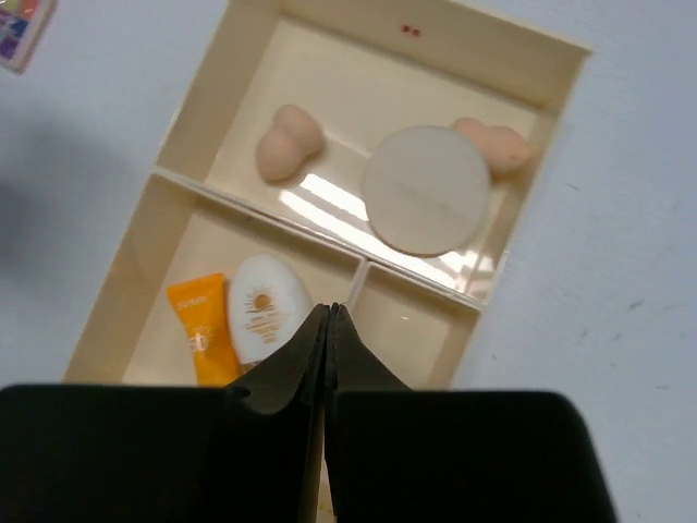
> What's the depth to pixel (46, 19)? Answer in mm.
357 mm.
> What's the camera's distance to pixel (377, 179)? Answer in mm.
Depth: 297 mm.
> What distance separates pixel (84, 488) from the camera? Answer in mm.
Pixel (84, 488) sits about 29 mm away.
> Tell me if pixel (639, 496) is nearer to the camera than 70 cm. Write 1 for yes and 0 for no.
1
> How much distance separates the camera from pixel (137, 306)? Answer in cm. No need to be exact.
Roughly 31 cm.
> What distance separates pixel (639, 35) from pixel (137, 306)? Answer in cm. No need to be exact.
I get 42 cm.
